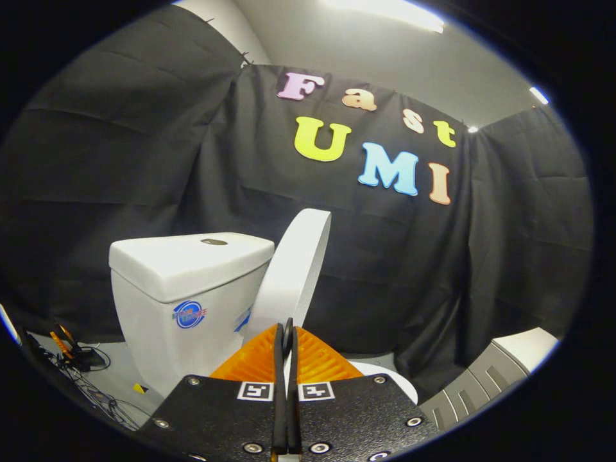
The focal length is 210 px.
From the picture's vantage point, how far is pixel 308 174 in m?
1.08

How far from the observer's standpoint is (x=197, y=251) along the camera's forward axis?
0.746 feet

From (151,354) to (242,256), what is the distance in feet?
0.66

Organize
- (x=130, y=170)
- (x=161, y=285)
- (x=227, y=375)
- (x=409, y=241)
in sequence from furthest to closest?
(x=409, y=241), (x=130, y=170), (x=161, y=285), (x=227, y=375)

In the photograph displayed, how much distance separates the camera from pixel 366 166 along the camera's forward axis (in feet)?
3.62

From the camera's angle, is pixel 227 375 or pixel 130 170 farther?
pixel 130 170

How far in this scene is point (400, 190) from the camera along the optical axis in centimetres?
109.5

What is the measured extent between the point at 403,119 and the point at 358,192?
0.79 meters

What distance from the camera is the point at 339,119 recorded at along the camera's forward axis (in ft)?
3.75

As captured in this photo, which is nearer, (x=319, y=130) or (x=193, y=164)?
(x=193, y=164)

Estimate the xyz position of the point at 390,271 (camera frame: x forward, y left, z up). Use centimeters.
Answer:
(105.9, -45.0, -24.7)

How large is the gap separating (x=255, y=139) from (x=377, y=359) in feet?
5.49

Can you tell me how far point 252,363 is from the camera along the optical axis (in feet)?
0.28

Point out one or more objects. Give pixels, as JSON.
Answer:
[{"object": "white toilet lid", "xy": [294, 266]}]

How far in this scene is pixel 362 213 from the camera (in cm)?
107.0

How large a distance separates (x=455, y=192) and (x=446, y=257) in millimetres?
494

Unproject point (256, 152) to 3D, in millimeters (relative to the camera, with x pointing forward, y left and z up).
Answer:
(1031, 264, 487)

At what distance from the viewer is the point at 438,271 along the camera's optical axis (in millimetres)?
1066
